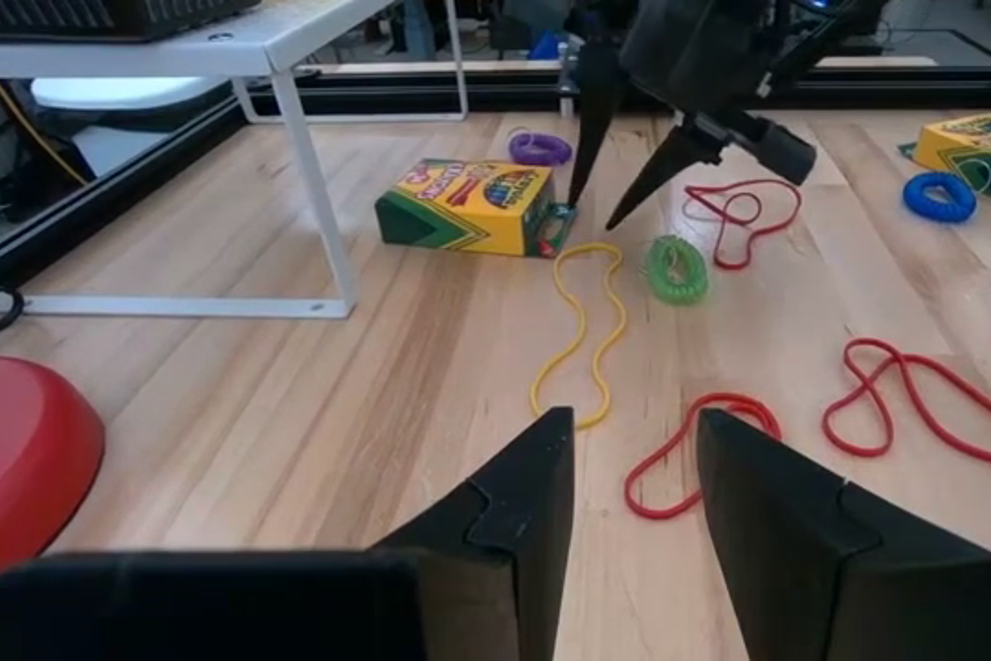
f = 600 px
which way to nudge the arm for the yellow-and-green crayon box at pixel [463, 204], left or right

Left!

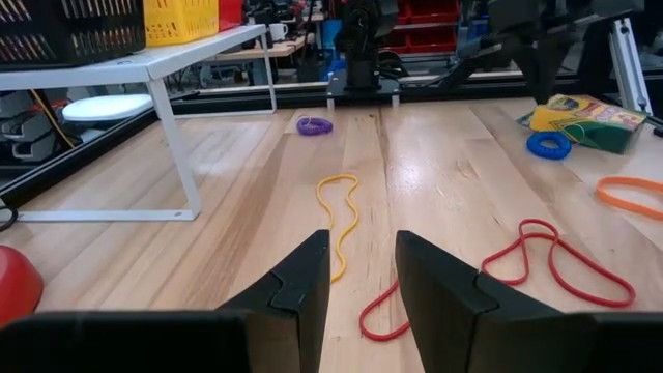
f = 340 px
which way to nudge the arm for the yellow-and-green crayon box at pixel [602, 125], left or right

Right!

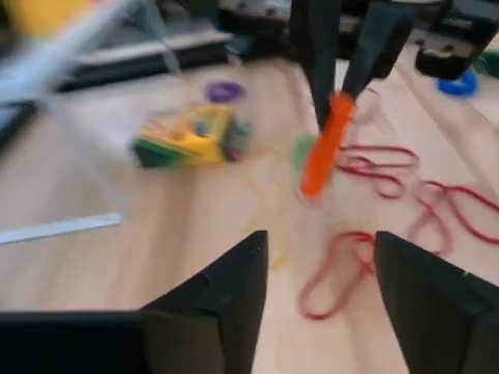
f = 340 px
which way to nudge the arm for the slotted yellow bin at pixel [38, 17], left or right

Left!

